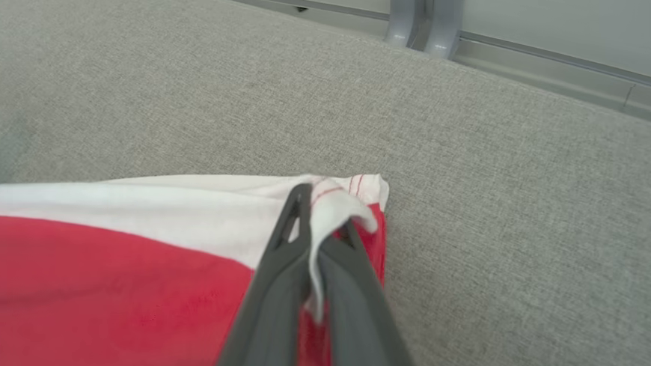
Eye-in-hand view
How far is point x=539, y=247 from me, looking through this camera? Answer in m. Round it. Judging by eye, point x=539, y=247 is 0.17 metres from the camera.
Estimate the distance between the camera and point x=317, y=134. Answer in m. Round it. The picture puts point x=317, y=134 at a depth of 0.22 metres.
Which one is farther, camera-wise: point x=150, y=52 or point x=231, y=114? Ranking point x=150, y=52 and point x=231, y=114 by depth, the farther comes out as point x=150, y=52.
From where this photo was taken, how far away is point x=562, y=117? Answer in m. Round it. From the viewpoint of this photo, point x=562, y=117 is 0.20 metres away.
how far is point x=317, y=134 from point x=539, y=247 in real life
Answer in m. Round it. distance from point x=539, y=247 to point x=317, y=134 is roughly 0.12 metres
From where this photo was taken, how far away is point x=619, y=40? Answer in m. Round it. The camera depth at point x=619, y=40 is 0.45 metres.
